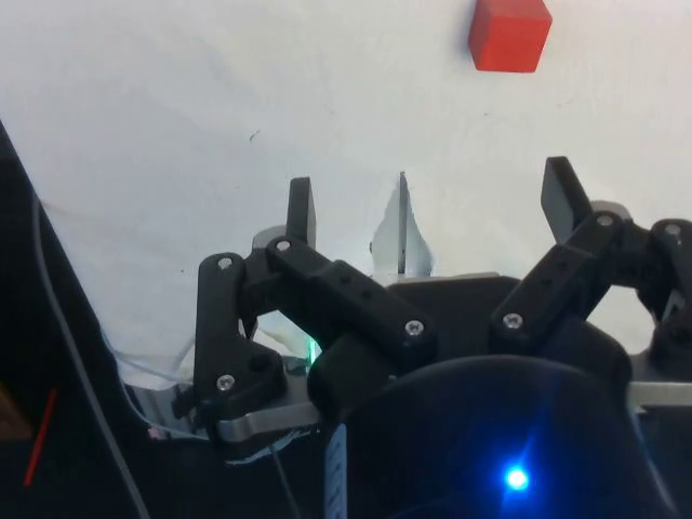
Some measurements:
camera depth of the point at (37, 488) ... 40.2 in.
the cube near (509, 32) camera distance ... 20.6 in.
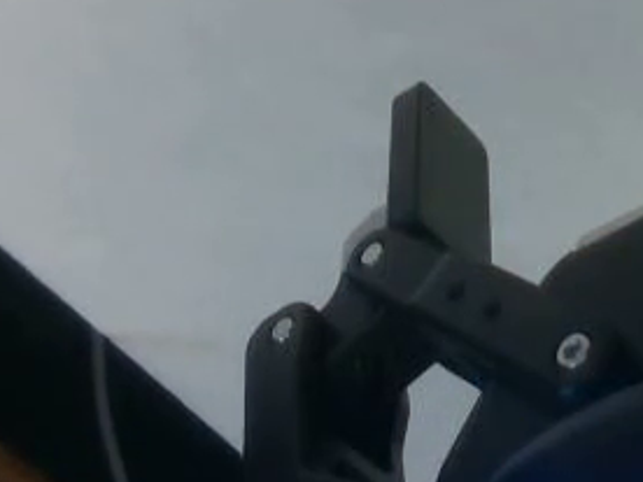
camera depth of the point at (164, 241) ... 27.5 in.
the point at (175, 103) camera distance ... 24.3 in.
